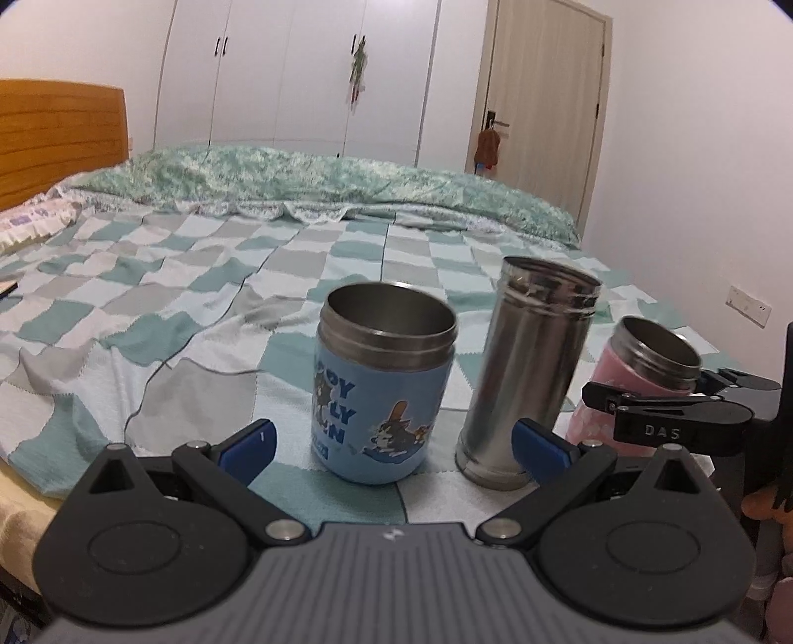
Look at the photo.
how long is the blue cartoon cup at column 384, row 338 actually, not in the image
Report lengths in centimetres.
I'd guess 12.9 centimetres.
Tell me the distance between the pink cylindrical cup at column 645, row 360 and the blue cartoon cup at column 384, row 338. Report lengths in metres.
Approximately 0.177 metres.
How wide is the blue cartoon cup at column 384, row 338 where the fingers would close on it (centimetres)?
It's about 7.3 centimetres across.
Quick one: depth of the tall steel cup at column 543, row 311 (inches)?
Close to 7.4 inches.
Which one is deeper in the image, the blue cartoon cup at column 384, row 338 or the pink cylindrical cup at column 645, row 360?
the pink cylindrical cup
